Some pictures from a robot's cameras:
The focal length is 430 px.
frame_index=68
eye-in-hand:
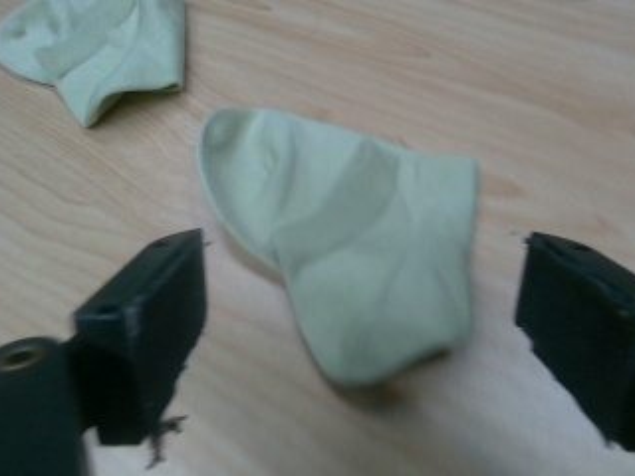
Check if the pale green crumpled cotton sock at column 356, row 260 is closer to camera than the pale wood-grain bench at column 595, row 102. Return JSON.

{"answer": true}

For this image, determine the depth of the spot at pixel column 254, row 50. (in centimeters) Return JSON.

{"answer_cm": 23.2}

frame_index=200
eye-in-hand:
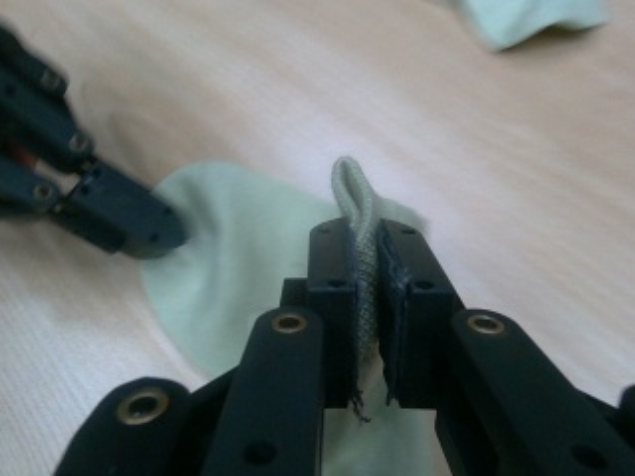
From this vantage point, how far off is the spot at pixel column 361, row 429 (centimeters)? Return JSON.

{"answer_cm": 11.5}

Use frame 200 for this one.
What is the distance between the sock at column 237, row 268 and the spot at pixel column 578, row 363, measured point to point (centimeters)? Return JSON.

{"answer_cm": 12.6}

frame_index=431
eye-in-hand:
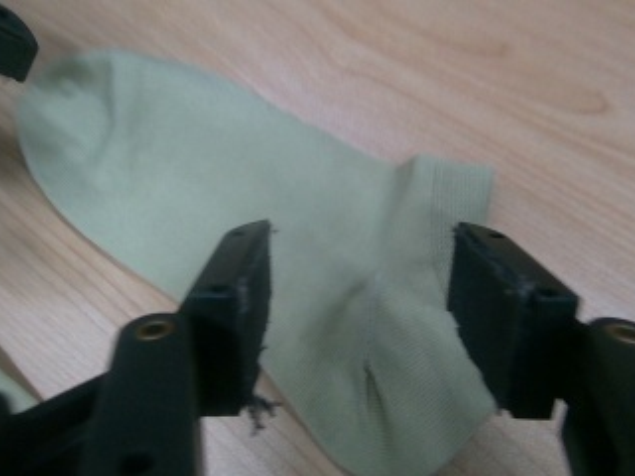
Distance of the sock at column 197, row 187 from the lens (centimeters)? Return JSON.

{"answer_cm": 15.2}

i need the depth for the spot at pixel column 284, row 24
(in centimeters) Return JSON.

{"answer_cm": 17.6}

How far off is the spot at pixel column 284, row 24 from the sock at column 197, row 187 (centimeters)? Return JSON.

{"answer_cm": 7.9}

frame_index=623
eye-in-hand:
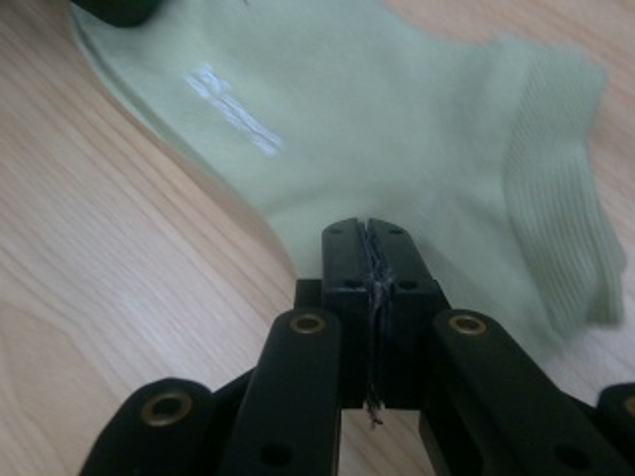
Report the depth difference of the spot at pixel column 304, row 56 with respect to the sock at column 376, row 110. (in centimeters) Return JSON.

{"answer_cm": 2.3}

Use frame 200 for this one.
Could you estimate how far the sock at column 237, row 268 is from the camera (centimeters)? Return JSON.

{"answer_cm": 15.4}

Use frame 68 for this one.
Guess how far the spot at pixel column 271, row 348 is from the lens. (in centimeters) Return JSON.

{"answer_cm": 15.1}

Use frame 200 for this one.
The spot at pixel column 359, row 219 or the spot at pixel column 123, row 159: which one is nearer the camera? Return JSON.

{"answer": "spot at pixel column 359, row 219"}

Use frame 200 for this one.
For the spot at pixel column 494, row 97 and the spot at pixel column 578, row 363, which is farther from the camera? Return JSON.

{"answer": "spot at pixel column 494, row 97"}

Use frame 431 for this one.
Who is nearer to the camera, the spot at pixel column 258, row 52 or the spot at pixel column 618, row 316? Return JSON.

{"answer": "spot at pixel column 618, row 316"}

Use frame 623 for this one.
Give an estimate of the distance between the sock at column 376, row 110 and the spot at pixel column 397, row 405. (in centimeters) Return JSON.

{"answer_cm": 7.4}

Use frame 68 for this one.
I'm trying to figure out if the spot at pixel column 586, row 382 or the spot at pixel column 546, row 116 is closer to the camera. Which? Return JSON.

{"answer": "spot at pixel column 586, row 382"}

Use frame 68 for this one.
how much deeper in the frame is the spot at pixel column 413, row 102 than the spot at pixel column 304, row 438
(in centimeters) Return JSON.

{"answer_cm": 7.1}

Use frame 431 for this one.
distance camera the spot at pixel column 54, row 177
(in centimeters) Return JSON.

{"answer_cm": 15.5}

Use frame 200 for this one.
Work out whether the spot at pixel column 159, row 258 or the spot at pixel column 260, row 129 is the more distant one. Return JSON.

{"answer": "spot at pixel column 260, row 129"}

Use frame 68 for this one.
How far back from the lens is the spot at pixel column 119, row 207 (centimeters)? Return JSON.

{"answer_cm": 18.5}

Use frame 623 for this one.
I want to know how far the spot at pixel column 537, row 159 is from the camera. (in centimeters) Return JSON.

{"answer_cm": 9.8}

